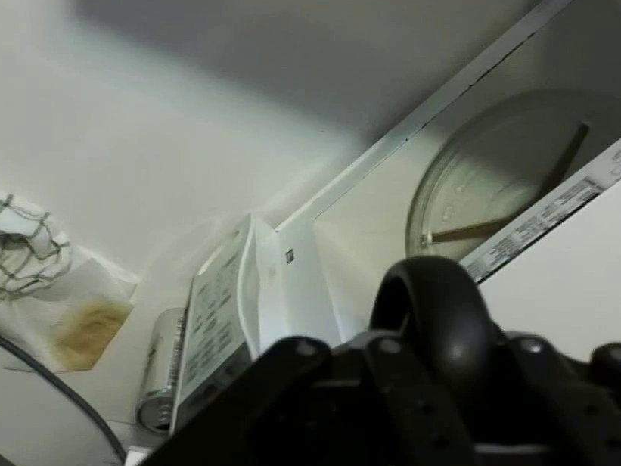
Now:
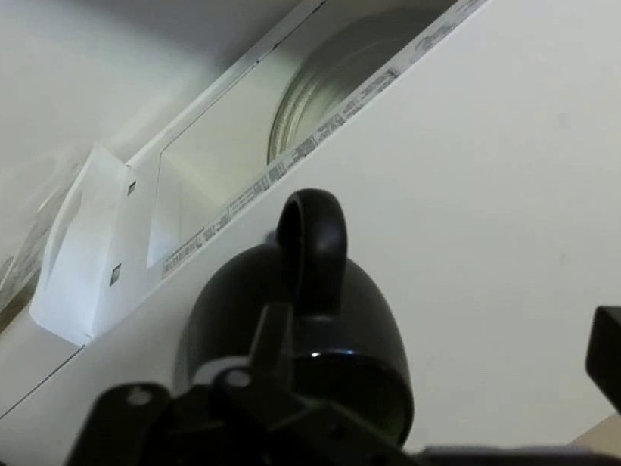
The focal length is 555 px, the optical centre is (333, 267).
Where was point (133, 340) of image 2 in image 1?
hidden
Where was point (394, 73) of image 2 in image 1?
[594, 182]
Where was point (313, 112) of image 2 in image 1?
[451, 181]
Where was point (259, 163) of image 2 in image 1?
[399, 231]
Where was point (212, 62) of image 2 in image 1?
[357, 137]
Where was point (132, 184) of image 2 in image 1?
[289, 251]
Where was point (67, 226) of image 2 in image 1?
[255, 300]
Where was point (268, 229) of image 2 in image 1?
hidden
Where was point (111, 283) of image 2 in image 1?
hidden
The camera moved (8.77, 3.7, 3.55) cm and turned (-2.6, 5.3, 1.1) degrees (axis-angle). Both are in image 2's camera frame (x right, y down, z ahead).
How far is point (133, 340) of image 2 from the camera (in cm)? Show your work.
In image 1: hidden, so can't triangulate
Depth ≈ 32.1 cm
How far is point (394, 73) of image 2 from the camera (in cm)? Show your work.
In image 1: (594, 182)
Lens distortion: small
Corrected for the turn = (594, 182) rotated by (2.6, -5.3, -1.1) degrees = (534, 155)
Disparity in x = 534 - 394 = 140 px
Pixels from centre = 534 - 333 = 201 px
Depth = (focal length · move right - pixels from centre · move ahead) / disparity = (555 · 8.77 - 201 · 3.55) / 140 = (4867.35 - 713.55) / 140 = 4153.8 / 140 = 29.7 cm
